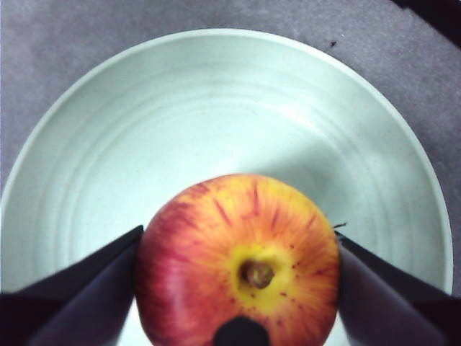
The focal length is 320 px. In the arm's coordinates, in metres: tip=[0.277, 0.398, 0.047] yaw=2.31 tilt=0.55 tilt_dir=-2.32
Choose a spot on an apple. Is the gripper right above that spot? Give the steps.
Apple: pixel (240, 245)
Where the gripper would land: (235, 234)
Gap right in the picture: about 0.004 m
Gap up in the picture: about -0.003 m
Picture right, in the arm's axes = (cos(yaw), sin(yaw)) = (cos(2.31), sin(2.31)) = (-0.674, 0.739)
Picture up, in the arm's axes = (-sin(yaw), cos(yaw)) = (-0.739, -0.674)
Move = gap right * picture right + gap up * picture up = 0.004 * (-0.674, 0.739) + (-0.003) * (-0.739, -0.674) = (0.000, 0.005) m
Goal = tip + move = (0.277, 0.398) + (0.000, 0.005) = (0.277, 0.403) m
Distance to move = sqrt(0.000^2 + 0.005^2) = 0.005 m
Lined up (within 0.02 m)? 0.005 < 0.02, so yes
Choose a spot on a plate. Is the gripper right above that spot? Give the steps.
Plate: pixel (189, 107)
Where the gripper would land: (235, 234)
Gap right in the picture: about -0.026 m
Gap up in the picture: about 0.065 m
Picture right, in the arm's axes = (cos(yaw), sin(yaw)) = (cos(2.31), sin(2.31)) = (-0.674, 0.739)
Picture up, in the arm's axes = (-sin(yaw), cos(yaw)) = (-0.739, -0.674)
Move = gap right * picture right + gap up * picture up = -0.026 * (-0.674, 0.739) + 0.065 * (-0.739, -0.674) = (-0.031, -0.063) m
Goal = tip + move = (0.277, 0.398) + (-0.031, -0.063) = (0.246, 0.335) m
Distance to move = sqrt((-0.031)^2 + (-0.063)^2) = 0.070 m
Lined up (within 0.02 m)? 0.070 >= 0.02, so no
